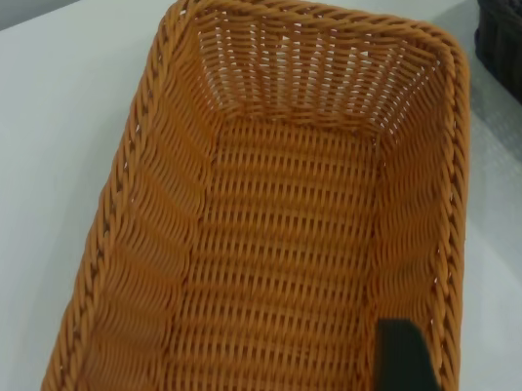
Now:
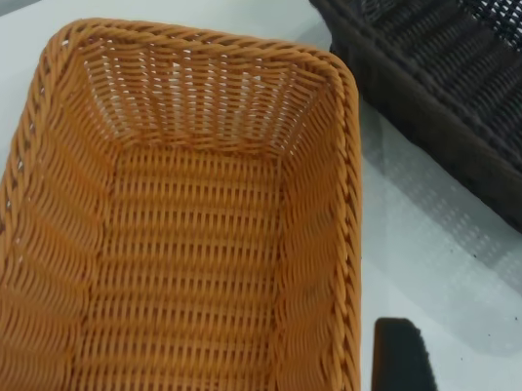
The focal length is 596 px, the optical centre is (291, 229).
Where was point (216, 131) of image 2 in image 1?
[317, 106]
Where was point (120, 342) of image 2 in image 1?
[217, 305]
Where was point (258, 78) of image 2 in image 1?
[365, 54]
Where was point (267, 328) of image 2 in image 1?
[359, 303]
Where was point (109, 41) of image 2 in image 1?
[224, 12]
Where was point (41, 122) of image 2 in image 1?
[158, 88]
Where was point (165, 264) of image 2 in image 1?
[262, 234]
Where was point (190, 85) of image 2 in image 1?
[297, 59]
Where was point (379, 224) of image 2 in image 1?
[476, 209]
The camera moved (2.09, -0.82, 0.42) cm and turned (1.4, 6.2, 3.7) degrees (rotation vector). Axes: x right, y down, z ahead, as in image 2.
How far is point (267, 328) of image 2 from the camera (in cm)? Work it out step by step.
Match in image 1: (359, 303)
Lens distortion: small
With the camera's turn undone = (359, 303) rotated by (-1.4, -6.2, -3.7) degrees = (299, 315)
Disparity in x = 299 - 267 = 32 px
Pixels from centre = 299 - 291 = 8 px
Depth = (focal length * move right - pixels from centre * move ahead) / disparity = (596 * 2.09 - 8 * 0.42) / 32 = (1245.64 - 3.36) / 32 = 1242.28 / 32 = 38.8 cm
